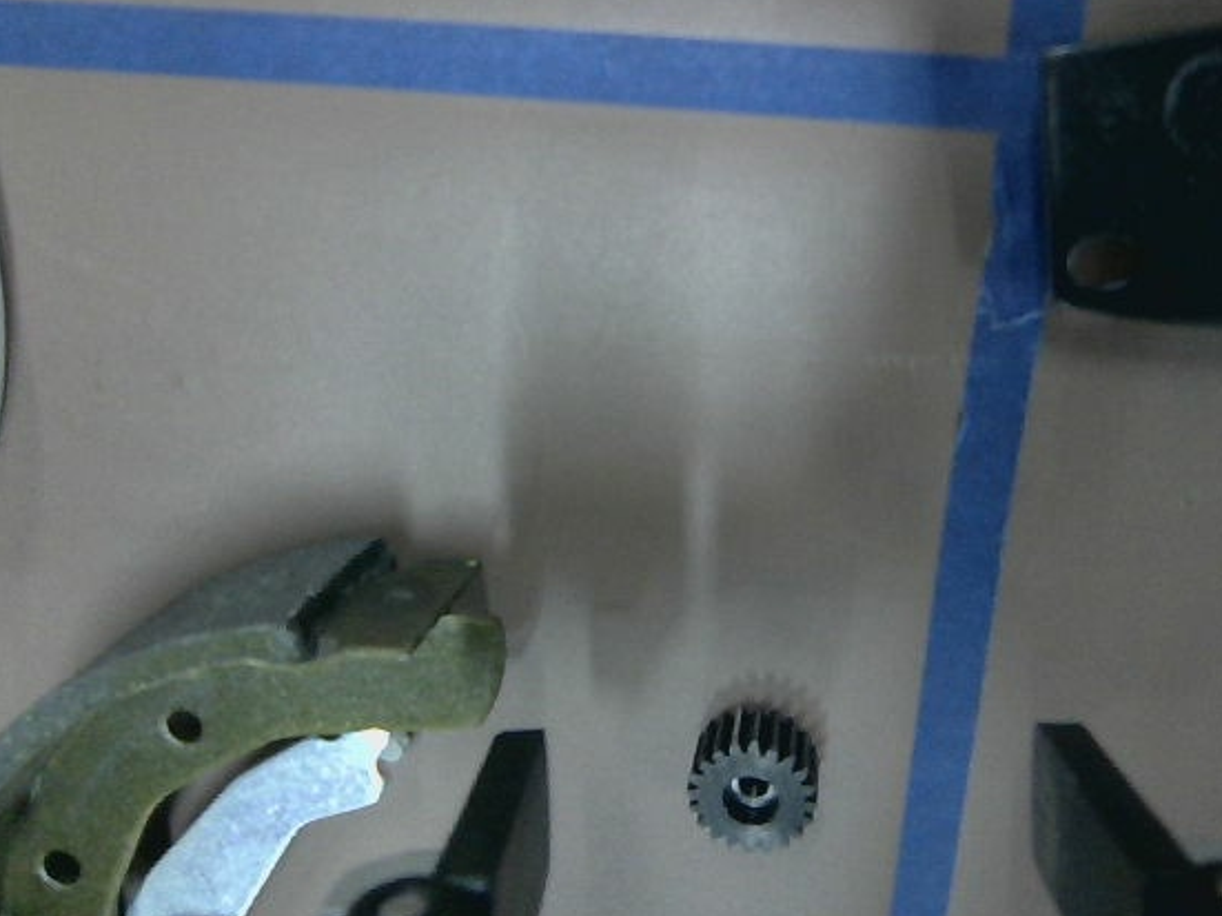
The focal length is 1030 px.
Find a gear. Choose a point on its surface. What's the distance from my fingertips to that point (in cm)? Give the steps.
Where the fingertips would meet: at (786, 767), depth ≈ 16.0 cm
Gear: at (752, 784), depth ≈ 17.4 cm
Forward = object depth - fingertip depth = 17.4 - 16.0 = 1.4 cm
Right of the fingertips ≈ -0.5 cm
Down from the fingertips ≈ 0.8 cm
Total distance = sqrt(forward^2 + right^2 + down^2) = sqrt(1.4^2 + (-0.5)^2 + 0.8^2) = 1.7 cm
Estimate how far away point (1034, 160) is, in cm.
14.8
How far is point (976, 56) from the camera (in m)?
0.145
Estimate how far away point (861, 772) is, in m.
0.180
